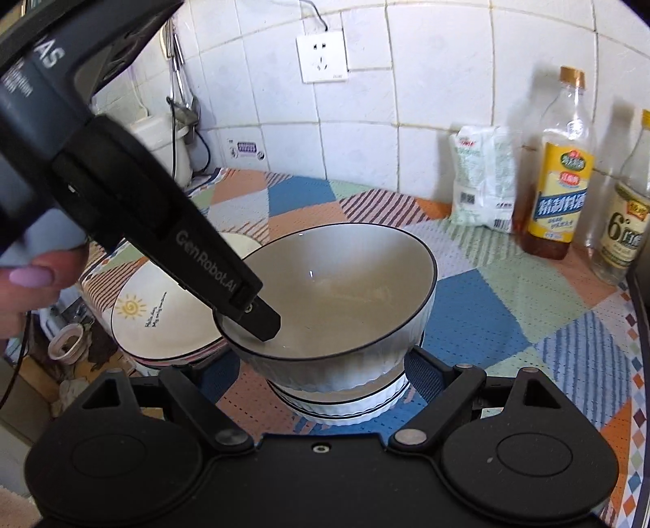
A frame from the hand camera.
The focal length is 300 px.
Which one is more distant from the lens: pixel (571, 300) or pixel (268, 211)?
pixel (268, 211)
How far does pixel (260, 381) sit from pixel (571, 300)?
370 mm
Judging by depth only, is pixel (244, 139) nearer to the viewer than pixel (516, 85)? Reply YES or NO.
NO
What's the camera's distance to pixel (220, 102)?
576 mm
